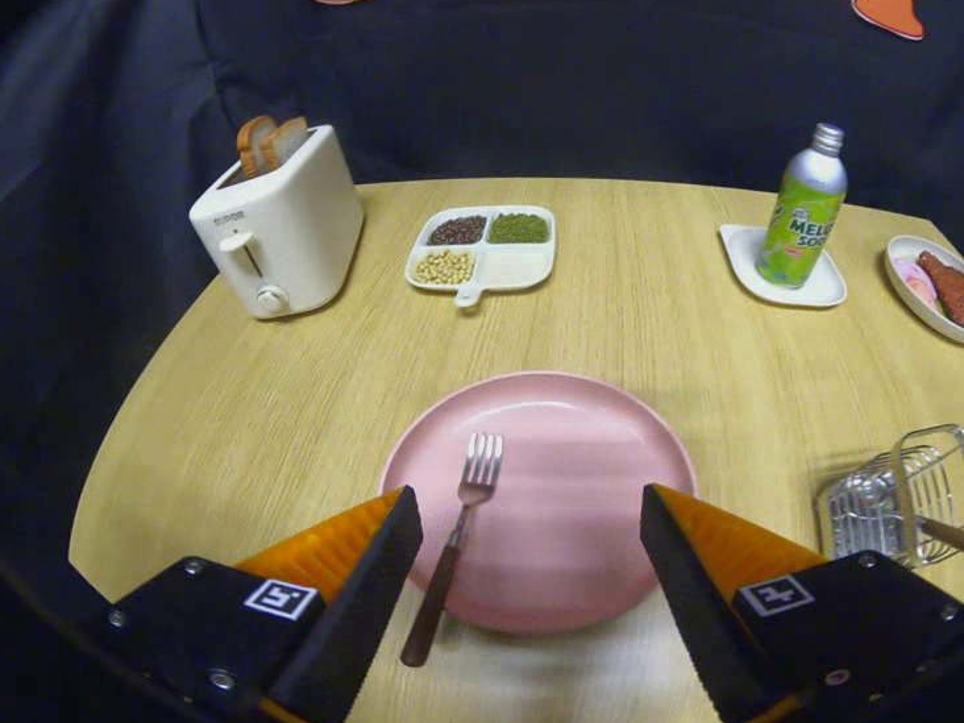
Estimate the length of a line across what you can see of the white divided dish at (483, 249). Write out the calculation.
True size ≈ 15.9 cm
Edges: (407, 260), (555, 252)
Size in pixels = √((555 - 407)² + (260 - 252)²) = 148 px
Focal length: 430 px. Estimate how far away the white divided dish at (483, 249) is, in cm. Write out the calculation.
Distance = focal length × true size / size in pixels = 430 × 15.9 / 148 = 46.2 cm
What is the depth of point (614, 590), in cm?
21.1
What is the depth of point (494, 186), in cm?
59.5
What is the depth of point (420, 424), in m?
0.28
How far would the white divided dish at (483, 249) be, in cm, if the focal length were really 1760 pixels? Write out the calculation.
Distance = focal length × true size / size in pixels = 1760 × 15.9 / 148 = 189.1 cm
